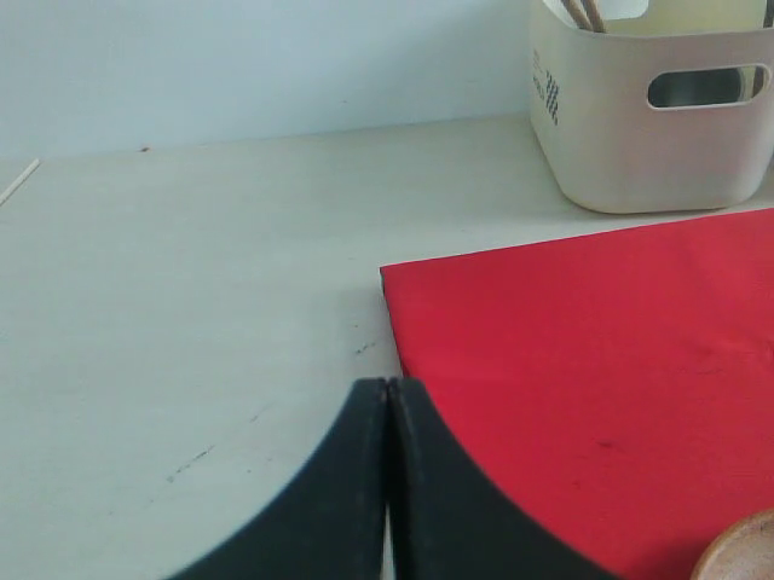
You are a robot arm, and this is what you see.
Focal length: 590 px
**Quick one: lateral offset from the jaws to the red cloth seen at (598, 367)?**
Right by 11.7 cm

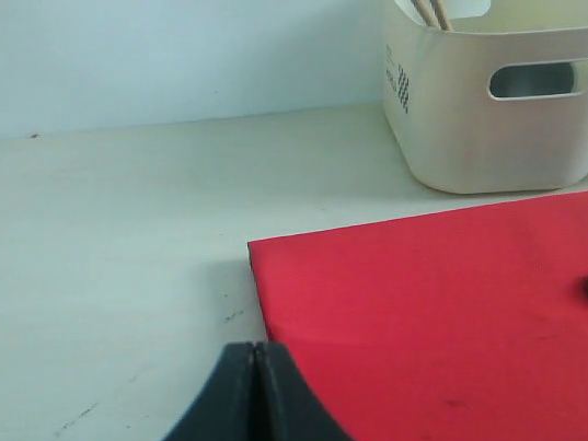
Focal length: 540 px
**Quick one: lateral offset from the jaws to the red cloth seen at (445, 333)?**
Right by 11.7 cm

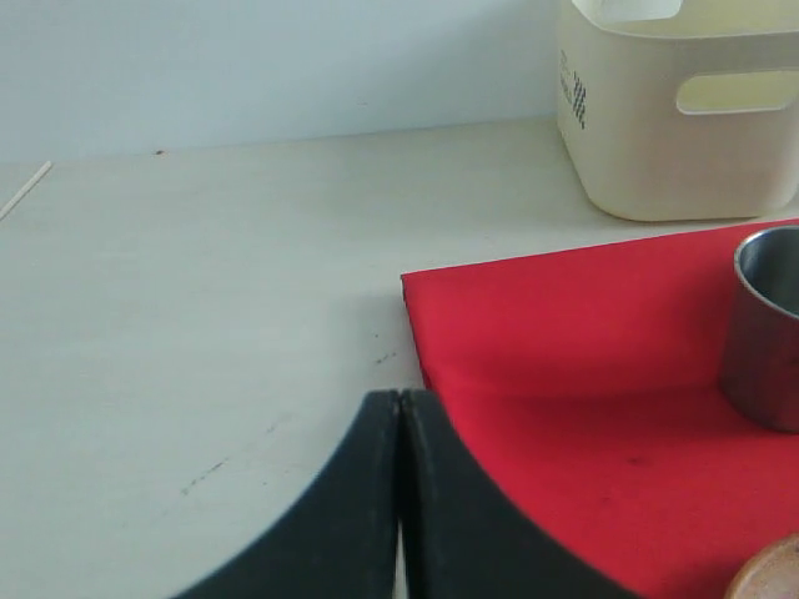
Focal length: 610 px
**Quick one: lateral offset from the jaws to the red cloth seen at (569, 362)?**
Right by 9.6 cm

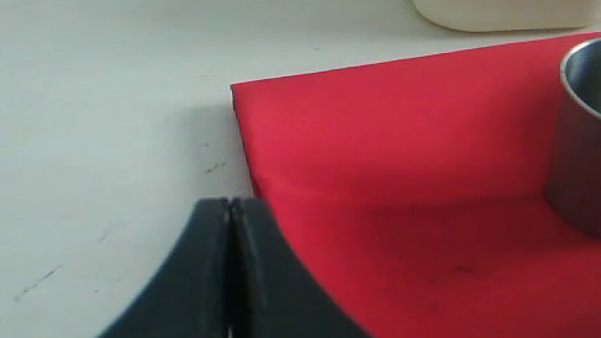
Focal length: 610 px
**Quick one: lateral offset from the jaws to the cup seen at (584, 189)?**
Right by 17.2 cm

